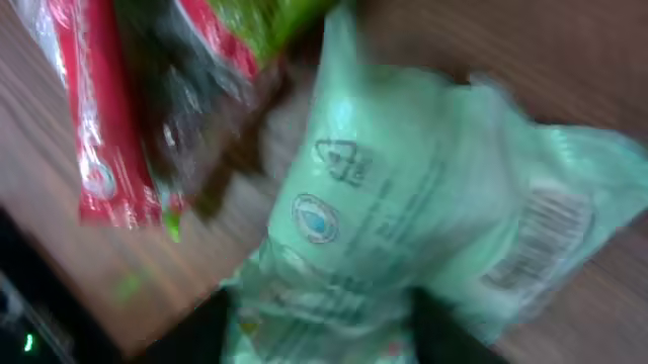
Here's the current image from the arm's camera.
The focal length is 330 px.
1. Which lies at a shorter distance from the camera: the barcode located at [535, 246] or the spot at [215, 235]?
The barcode located at [535, 246].
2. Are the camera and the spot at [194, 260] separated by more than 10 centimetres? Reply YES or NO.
YES.
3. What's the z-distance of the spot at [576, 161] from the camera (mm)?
72 millimetres.
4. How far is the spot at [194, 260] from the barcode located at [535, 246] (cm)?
14.6 centimetres.
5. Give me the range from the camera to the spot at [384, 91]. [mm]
74 millimetres.
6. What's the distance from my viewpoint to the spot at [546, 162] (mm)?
74 millimetres.
